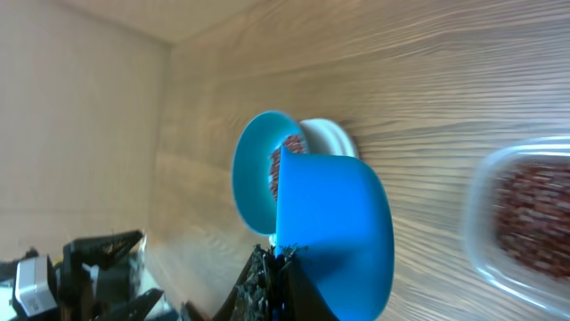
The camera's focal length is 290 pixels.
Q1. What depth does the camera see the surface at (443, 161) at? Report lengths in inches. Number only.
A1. 12.5

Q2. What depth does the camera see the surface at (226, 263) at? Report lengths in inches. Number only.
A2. 24.9

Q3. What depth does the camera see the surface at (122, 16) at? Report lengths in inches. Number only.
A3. 33.5

